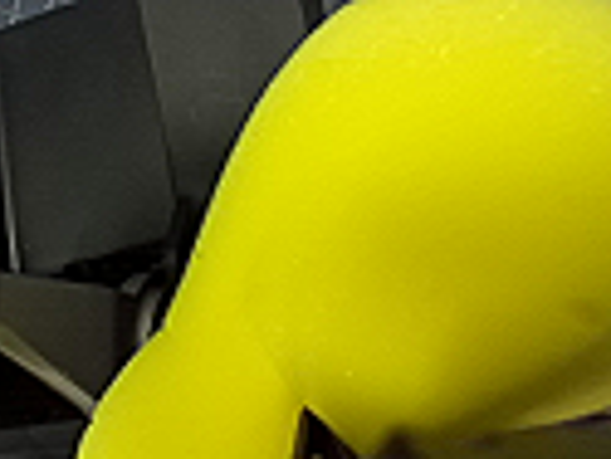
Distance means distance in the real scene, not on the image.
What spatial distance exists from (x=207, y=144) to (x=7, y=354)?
202 millimetres

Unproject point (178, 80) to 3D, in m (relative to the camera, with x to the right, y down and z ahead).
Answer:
(-0.100, -0.117, 0.328)

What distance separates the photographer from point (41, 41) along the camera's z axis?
1.261 ft

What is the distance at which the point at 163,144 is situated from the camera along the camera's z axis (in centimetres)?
36.8

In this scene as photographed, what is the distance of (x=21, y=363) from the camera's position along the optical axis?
194 mm

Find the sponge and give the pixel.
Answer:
(442,222)

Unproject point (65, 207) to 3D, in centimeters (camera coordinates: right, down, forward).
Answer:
(-22.6, -2.1, 38.4)

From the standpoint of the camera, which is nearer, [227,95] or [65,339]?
[65,339]

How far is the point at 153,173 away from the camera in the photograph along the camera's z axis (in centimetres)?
37.0

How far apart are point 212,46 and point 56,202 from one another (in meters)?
0.212

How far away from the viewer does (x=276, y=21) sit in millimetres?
307

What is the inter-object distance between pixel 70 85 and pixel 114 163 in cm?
8.8

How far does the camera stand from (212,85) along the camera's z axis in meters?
0.325

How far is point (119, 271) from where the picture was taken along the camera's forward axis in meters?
0.387

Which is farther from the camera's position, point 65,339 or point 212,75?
point 212,75

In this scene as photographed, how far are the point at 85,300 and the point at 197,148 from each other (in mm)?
157

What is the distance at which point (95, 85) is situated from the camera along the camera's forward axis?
377 mm
